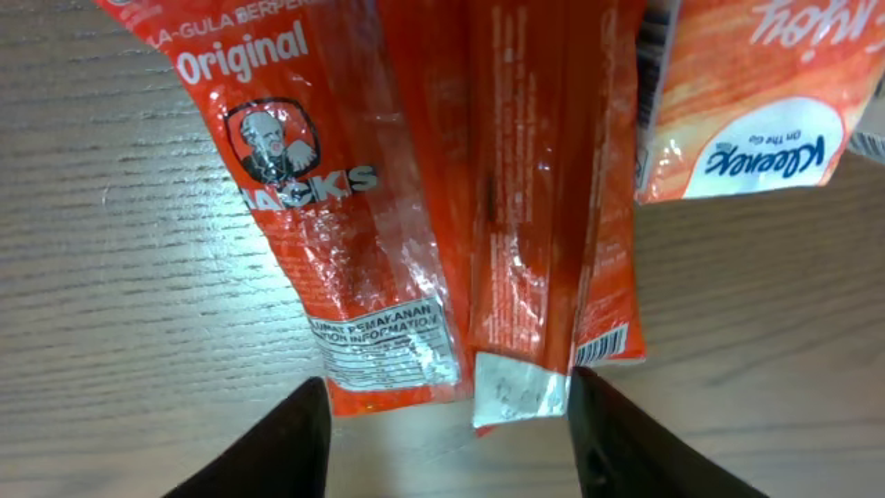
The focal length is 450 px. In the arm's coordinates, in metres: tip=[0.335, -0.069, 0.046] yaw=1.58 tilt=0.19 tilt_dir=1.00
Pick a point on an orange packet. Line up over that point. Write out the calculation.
Orange packet: at (761, 68)
Where the gripper would land: (422, 328)
Gap right in the image ~ 0.074 m
Gap up in the image ~ 0.063 m
Image right, in the arm's axes = (cos(yaw), sin(yaw)) = (cos(1.58), sin(1.58)) = (-0.009, 1.000)
Image up, in the arm's axes = (-sin(yaw), cos(yaw)) = (-1.000, -0.009)
Move = gap right * image right + gap up * image up = 0.074 * (-0.009, 1.000) + 0.063 * (-1.000, -0.009) = (-0.064, 0.073) m
New position = tip + move = (0.335, -0.069) + (-0.064, 0.073) = (0.271, 0.004) m
Distance to move = sqrt((-0.064)**2 + 0.073**2) = 0.097 m
Already lined up (within 0.02 m)? 0.097 >= 0.02, so no
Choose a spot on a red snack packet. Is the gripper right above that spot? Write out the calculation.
Red snack packet: at (281, 64)
Where the gripper would land: (422, 328)
Gap right in the image ~ -0.025 m
Gap up in the image ~ 0.065 m
Image right, in the arm's axes = (cos(yaw), sin(yaw)) = (cos(1.58), sin(1.58)) = (-0.009, 1.000)
Image up, in the arm's axes = (-sin(yaw), cos(yaw)) = (-1.000, -0.009)
Move = gap right * image right + gap up * image up = -0.025 * (-0.009, 1.000) + 0.065 * (-1.000, -0.009) = (-0.065, -0.026) m
New position = tip + move = (0.335, -0.069) + (-0.065, -0.026) = (0.270, -0.095) m
Distance to move = sqrt((-0.065)**2 + (-0.026)**2) = 0.070 m
Lined up (within 0.02 m)? 0.070 >= 0.02, so no
